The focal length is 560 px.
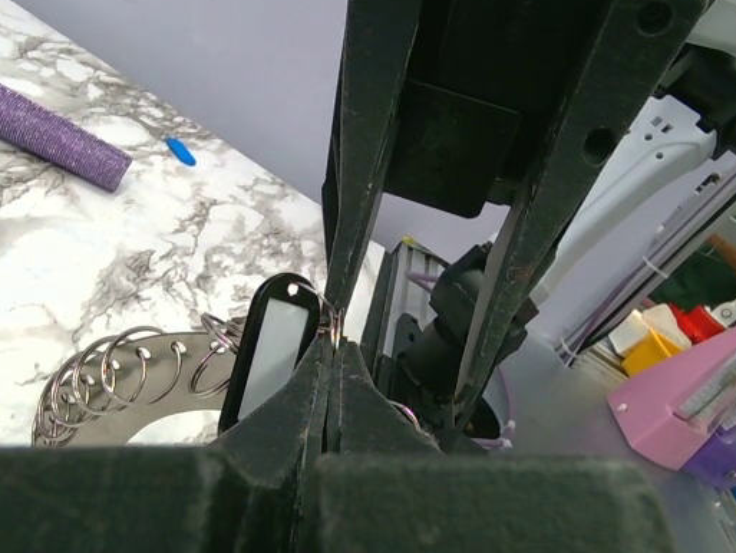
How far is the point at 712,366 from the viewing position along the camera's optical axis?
0.699 m

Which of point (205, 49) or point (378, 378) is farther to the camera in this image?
point (205, 49)

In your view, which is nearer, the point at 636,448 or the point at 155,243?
the point at 155,243

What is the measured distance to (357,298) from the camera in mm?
629

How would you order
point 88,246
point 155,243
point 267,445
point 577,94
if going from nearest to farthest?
point 267,445 → point 577,94 → point 88,246 → point 155,243

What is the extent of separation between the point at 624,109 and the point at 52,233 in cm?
41.7

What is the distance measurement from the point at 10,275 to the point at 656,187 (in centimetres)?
49.2

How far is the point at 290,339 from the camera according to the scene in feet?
0.446

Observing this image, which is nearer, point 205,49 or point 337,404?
point 337,404

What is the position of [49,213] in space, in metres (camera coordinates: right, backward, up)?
(-0.254, -0.442, 0.050)

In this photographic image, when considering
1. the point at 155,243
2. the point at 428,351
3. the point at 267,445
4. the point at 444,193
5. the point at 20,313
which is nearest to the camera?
the point at 267,445

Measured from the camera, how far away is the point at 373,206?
165mm

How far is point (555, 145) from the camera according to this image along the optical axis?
0.510 ft

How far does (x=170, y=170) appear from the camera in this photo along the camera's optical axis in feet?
1.984

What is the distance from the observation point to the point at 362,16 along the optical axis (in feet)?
0.495

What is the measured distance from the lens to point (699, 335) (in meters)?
1.319

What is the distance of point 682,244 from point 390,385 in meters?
0.471

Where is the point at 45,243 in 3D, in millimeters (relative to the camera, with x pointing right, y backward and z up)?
(-242, -416, 25)

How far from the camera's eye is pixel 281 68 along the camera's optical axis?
736 mm

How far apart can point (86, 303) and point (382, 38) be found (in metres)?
0.328

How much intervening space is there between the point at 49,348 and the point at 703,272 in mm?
1478

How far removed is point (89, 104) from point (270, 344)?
59.4 centimetres

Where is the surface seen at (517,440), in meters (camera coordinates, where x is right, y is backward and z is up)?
(0.157, -0.590, -0.172)
